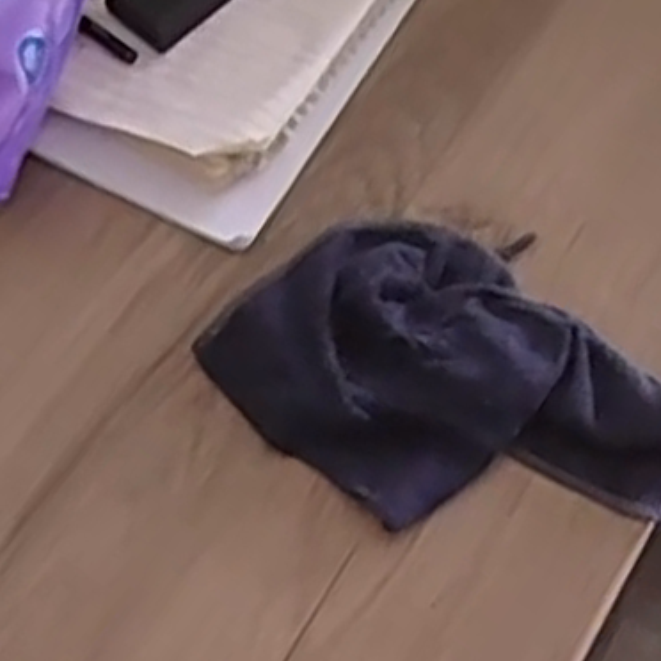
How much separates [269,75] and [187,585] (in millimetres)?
230

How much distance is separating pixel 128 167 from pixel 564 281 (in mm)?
201

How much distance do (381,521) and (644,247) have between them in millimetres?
165

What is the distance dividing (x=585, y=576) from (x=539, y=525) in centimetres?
2.6

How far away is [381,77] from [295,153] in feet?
0.18

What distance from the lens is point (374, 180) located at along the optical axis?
22.26 inches

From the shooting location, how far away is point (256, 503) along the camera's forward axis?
0.50 meters

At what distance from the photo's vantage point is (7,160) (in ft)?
1.84

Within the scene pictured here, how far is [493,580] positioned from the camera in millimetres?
485

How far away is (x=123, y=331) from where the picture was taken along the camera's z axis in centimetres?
54.3

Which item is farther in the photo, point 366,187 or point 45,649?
point 366,187

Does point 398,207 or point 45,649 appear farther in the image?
point 398,207

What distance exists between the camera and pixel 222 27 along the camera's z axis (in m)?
0.58

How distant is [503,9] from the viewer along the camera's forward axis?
0.60 metres

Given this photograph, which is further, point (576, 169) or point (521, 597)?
point (576, 169)

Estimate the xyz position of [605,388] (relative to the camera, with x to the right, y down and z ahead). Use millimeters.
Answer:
(109, 23, 496)

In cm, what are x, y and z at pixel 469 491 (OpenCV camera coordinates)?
(5.6, 6.4, 49.8)

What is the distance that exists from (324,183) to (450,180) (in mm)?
57

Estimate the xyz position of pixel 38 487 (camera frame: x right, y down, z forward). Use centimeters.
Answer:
(-12.0, 6.5, 51.6)

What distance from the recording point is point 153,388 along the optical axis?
53.1 cm

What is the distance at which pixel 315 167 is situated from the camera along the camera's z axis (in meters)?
0.57
